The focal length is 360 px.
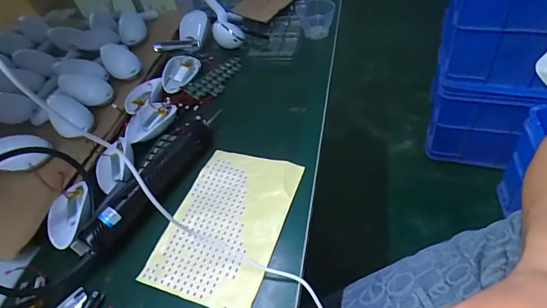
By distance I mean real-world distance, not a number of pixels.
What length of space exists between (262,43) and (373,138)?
0.818 metres

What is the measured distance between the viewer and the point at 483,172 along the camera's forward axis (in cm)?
128.6

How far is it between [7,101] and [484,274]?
0.702 m

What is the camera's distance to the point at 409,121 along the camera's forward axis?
5.330 feet

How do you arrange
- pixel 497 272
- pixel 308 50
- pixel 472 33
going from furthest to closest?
pixel 472 33 > pixel 308 50 > pixel 497 272

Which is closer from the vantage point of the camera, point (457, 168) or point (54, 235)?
point (54, 235)

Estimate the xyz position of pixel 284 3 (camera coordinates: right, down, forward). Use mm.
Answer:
(21, -300, 708)

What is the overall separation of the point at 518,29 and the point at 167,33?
870mm

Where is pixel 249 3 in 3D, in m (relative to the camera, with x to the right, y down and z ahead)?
(-0.049, -0.301, 0.711)

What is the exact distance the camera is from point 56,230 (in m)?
0.393

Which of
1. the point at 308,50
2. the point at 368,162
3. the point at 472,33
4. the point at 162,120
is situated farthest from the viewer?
the point at 368,162

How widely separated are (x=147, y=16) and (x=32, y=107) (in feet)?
0.986

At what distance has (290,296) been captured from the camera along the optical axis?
332 mm

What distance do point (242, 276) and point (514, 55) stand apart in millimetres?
998

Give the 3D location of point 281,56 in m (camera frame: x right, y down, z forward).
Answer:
(0.014, -0.164, 0.599)

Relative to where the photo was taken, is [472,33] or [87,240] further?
[472,33]

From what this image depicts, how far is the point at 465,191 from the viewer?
131.0 cm

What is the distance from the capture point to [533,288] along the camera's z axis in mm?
217

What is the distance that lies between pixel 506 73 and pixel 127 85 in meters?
1.001

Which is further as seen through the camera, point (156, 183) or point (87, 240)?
point (156, 183)

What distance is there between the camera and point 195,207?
41.4 cm

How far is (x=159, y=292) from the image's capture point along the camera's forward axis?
350mm

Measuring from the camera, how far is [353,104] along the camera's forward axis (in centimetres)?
132.2
